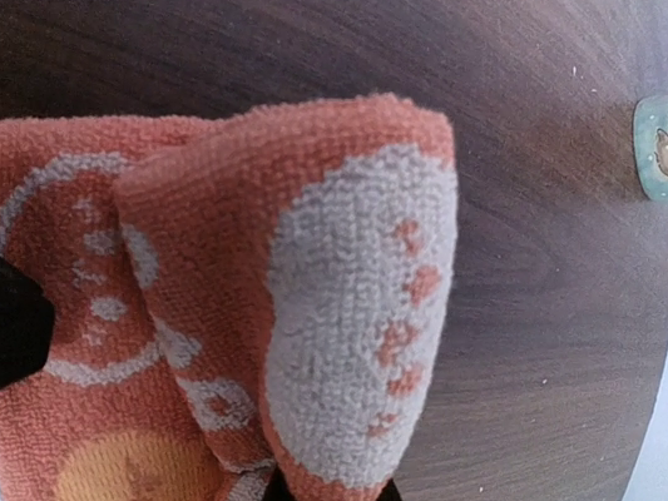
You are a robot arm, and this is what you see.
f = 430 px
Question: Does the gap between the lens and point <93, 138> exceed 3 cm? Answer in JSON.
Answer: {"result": true}

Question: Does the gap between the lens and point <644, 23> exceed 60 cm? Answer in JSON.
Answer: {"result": false}

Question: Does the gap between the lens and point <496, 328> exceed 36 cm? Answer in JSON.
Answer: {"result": false}

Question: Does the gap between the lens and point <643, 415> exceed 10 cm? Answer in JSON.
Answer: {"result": true}

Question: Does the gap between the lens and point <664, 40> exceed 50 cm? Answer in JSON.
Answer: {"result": false}

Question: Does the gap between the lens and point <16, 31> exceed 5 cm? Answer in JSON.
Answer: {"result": true}

